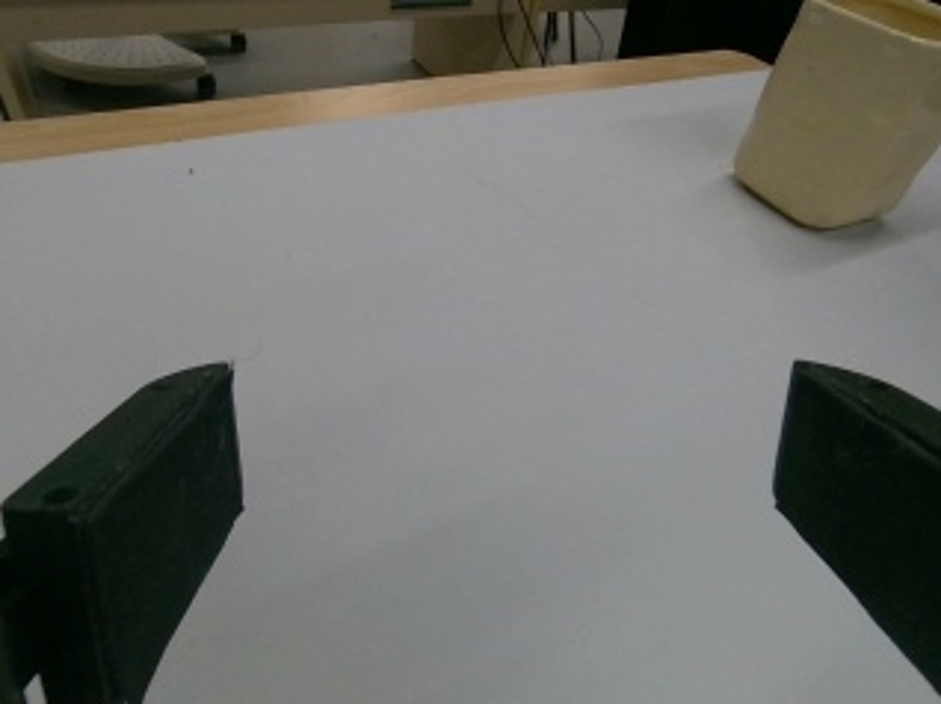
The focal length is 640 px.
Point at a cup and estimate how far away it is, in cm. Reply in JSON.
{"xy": [883, 66], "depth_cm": 31.3}
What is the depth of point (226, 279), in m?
0.29
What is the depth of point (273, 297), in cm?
28.5
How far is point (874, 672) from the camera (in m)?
0.19
